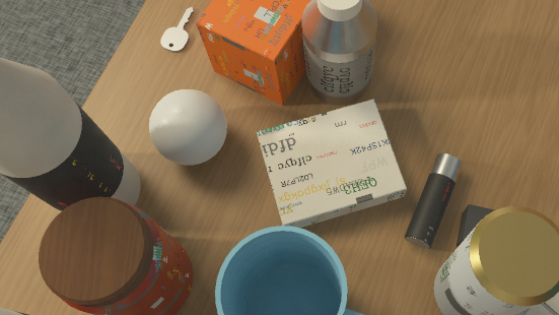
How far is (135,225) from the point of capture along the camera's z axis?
355 millimetres

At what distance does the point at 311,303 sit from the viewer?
434 millimetres

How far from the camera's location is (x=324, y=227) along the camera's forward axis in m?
0.457

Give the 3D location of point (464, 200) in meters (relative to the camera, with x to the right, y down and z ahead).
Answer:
(0.141, 0.033, 0.454)

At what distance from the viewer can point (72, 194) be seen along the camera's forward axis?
404mm

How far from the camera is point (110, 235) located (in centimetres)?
35.4

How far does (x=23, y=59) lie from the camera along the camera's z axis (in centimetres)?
149.8

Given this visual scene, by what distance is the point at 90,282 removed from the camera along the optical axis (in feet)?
1.134

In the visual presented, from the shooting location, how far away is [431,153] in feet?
1.541

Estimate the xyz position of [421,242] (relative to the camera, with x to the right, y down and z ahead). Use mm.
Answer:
(102, 61, 430)
